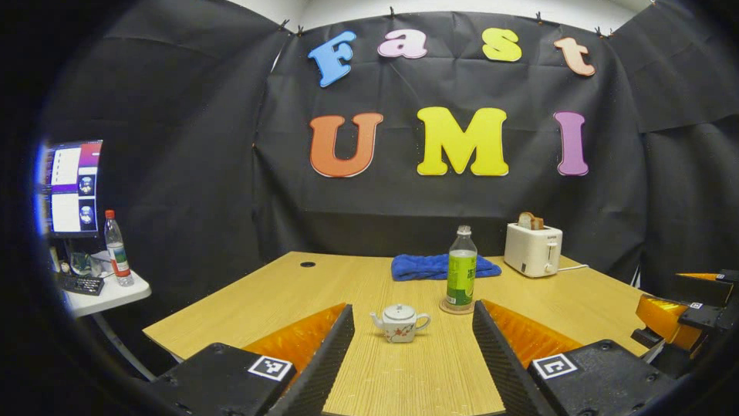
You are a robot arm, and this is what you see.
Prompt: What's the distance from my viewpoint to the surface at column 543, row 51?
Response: 66.8 centimeters

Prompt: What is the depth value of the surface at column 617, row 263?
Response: 58.2 centimeters

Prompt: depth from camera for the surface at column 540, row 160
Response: 72.3 centimeters

